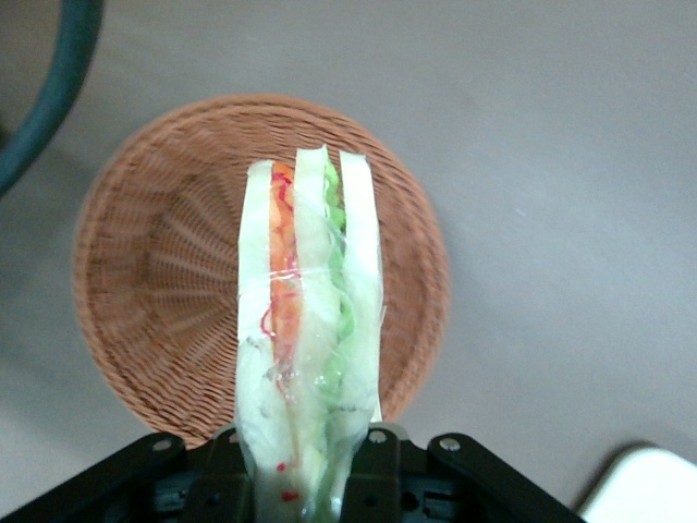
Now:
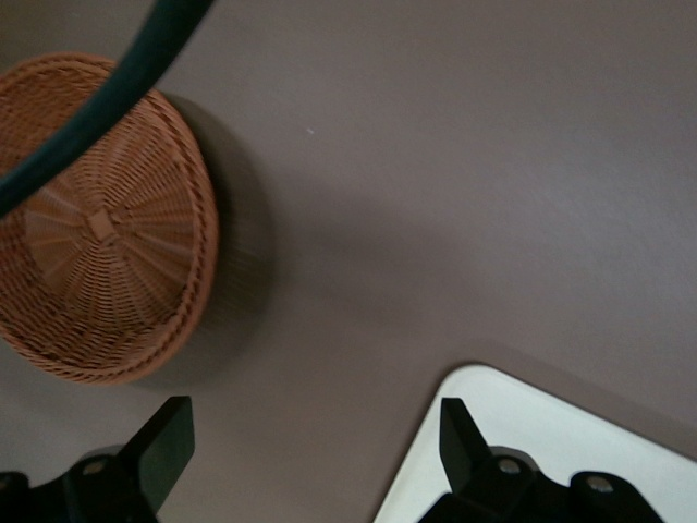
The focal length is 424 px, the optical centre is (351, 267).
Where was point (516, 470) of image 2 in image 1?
on the gripper
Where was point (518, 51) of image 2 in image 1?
out of view
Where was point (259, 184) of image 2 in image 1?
[456, 257]
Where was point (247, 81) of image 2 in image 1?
[460, 149]
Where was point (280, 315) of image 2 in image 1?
[456, 390]
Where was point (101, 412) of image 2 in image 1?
hidden
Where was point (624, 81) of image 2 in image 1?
out of view
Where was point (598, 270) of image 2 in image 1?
out of view
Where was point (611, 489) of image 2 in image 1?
on the gripper
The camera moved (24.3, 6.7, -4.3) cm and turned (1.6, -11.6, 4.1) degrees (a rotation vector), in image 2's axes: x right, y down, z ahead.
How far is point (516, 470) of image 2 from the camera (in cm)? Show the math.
Match in image 1: it moves with the camera, so can't triangulate
Depth by eye ≈ 10.1 cm
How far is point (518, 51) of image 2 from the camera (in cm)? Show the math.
Match in image 1: out of view, so can't triangulate
Depth by eye ≈ 31.6 cm
